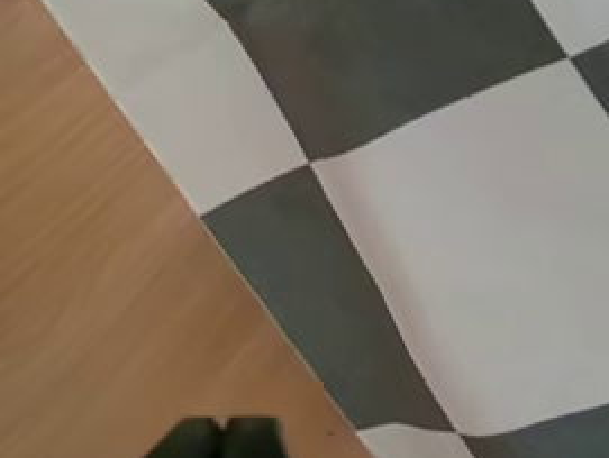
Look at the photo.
Operator: whats closer to the camera the point at [234, 315] or the point at [439, 234]
Return JSON.
Robot: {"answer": "point at [439, 234]"}
Operator: Looking at this photo, what's the depth of the point at [342, 284], in mm? Return JSON.
Robot: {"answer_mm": 441}
Operator: Where along the depth axis is the point at [113, 203], counting from the camera, in mm? Return JSON.
Robot: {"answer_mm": 430}
Operator: What's the range from the camera to the point at [97, 108], in mm? Return JSON.
Robot: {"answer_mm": 440}
Operator: i need the depth for the point at [207, 113]
Answer in mm. Return JSON.
Robot: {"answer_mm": 430}
Operator: What depth does the camera see the point at [365, 212] at, in mm? Return JSON.
Robot: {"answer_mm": 400}
Operator: I need the actual distance from the point at [234, 315] to the point at [365, 212], not the on-screen one. Answer in mm. Return JSON.
Robot: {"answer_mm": 107}
